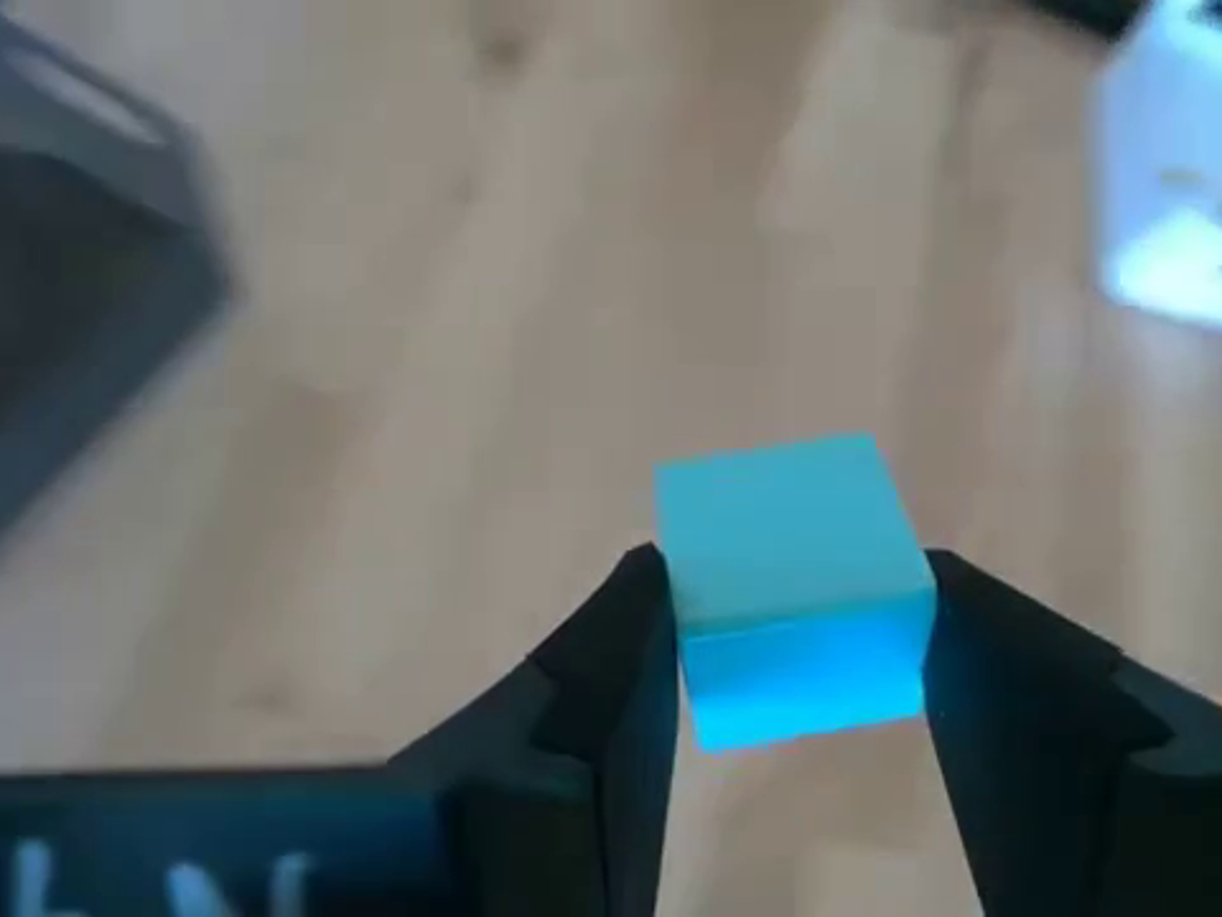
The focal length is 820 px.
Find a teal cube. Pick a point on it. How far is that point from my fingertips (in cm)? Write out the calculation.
Where the fingertips would meet: pixel (789, 596), depth ≈ 10.9 cm
Teal cube: pixel (787, 587), depth ≈ 9.5 cm
Forward = object depth - fingertip depth = 9.5 - 10.9 = -1.4 cm
Right of the fingertips ≈ -0.1 cm
Down from the fingertips ≈ -0.3 cm
Straight-line distance = √(forward² + right² + down²) = √((-1.4)² + (-0.1)² + (-0.3)²) = 1.4 cm
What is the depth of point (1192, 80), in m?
0.558
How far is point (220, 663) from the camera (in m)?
0.319
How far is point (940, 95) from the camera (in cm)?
50.8
